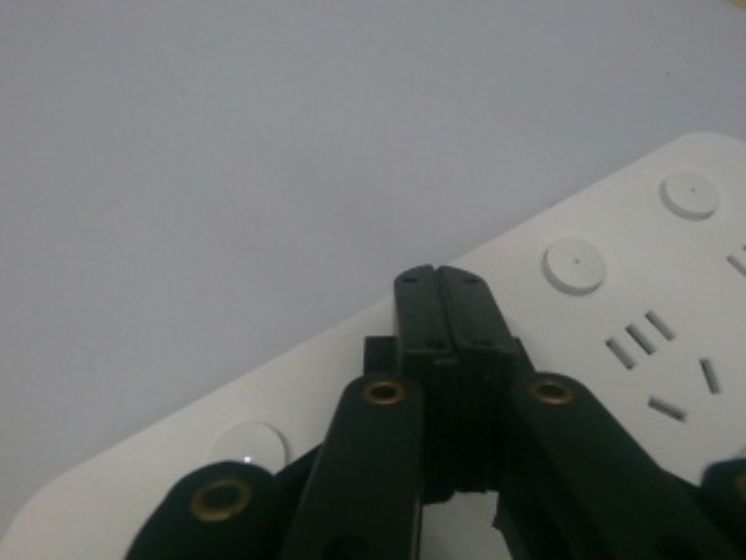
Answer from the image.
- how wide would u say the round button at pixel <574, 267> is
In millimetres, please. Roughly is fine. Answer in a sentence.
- My estimate is 13 millimeters.
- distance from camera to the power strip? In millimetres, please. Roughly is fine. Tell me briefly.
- Roughly 117 millimeters from the viewpoint.
